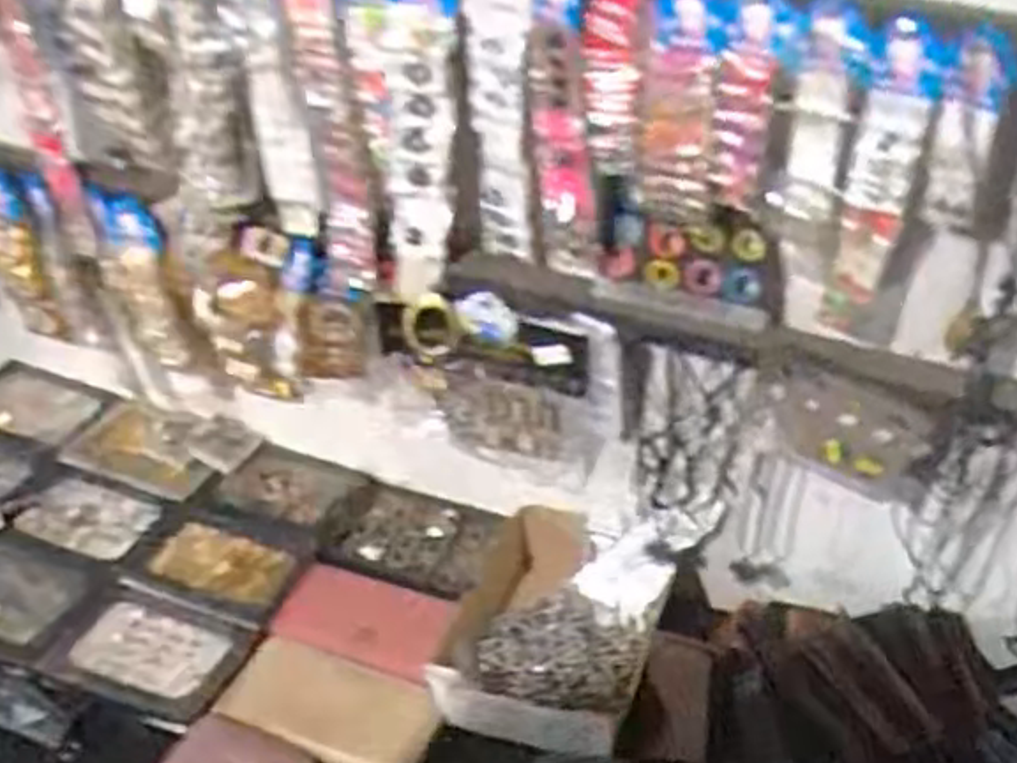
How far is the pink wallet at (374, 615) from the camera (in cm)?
105.6
